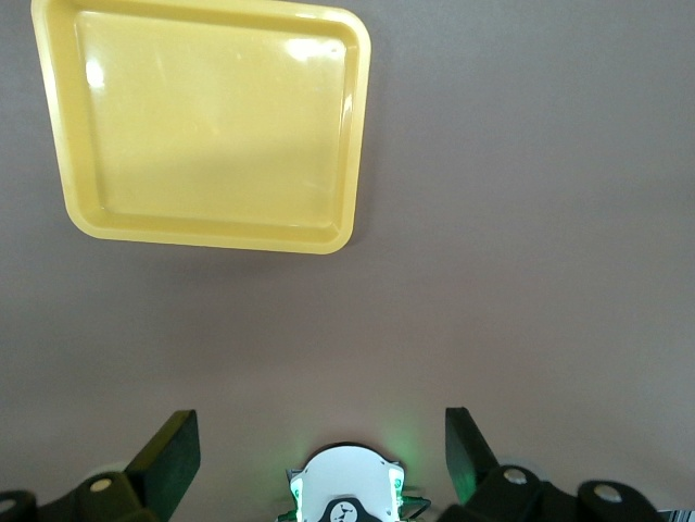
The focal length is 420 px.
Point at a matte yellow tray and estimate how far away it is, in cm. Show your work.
Position in the image: (209, 116)
Edges: (50, 111), (362, 131)
Size in pixels = sqrt((362 - 50)^2 + (131 - 111)^2) = 313 px
Real size ≈ 33.1 cm
Depth = focal length * real size / size in pixels = 420 * 33.1 / 313 = 44.4 cm
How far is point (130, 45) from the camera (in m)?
0.446
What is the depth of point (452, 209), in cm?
52.6
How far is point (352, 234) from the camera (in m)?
0.535
